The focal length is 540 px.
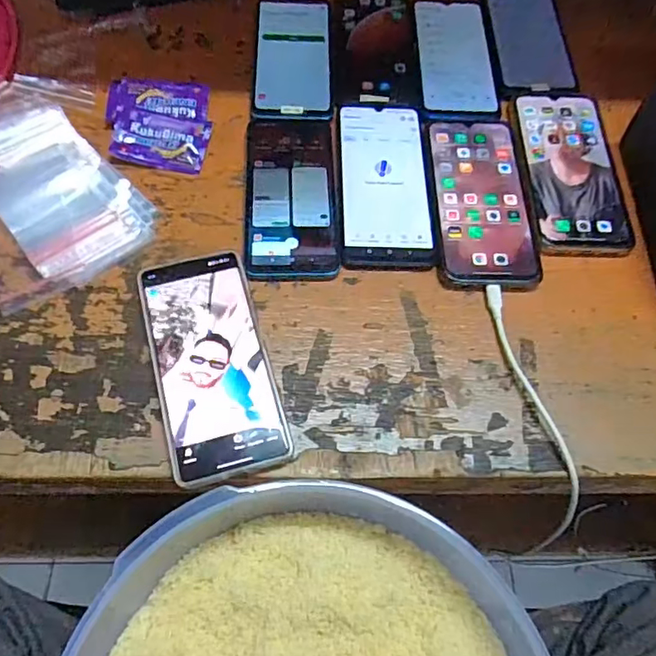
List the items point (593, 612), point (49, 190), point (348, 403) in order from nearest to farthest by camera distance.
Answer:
point (348, 403) < point (49, 190) < point (593, 612)

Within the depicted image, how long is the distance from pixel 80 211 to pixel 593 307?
0.408 meters

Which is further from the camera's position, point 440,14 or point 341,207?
point 440,14

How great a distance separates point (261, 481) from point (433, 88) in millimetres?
391

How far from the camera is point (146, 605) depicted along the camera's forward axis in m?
0.363

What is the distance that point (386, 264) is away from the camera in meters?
0.428

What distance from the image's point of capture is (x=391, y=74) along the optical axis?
51.8 centimetres

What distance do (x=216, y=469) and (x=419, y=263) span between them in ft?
0.728

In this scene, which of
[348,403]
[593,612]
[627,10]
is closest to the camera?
[348,403]

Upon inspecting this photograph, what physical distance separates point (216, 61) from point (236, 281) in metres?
0.246

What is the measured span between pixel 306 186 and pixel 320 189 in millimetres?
12

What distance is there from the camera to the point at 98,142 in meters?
0.456

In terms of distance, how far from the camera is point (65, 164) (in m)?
0.429

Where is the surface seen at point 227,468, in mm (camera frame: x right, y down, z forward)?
(-65, 91, 344)

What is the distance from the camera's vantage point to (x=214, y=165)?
18.27 inches

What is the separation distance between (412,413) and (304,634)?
161 millimetres

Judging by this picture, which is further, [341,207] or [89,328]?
[341,207]

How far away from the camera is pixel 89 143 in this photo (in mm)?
447

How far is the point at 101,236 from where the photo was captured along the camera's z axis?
414 millimetres

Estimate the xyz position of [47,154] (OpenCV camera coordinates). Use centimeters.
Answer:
(-22.6, -14.0, 42.8)

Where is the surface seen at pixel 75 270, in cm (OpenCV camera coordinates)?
(-19.1, -4.3, 40.0)

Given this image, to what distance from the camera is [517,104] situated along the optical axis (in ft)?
1.669

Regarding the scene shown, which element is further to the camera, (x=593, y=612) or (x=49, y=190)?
(x=593, y=612)
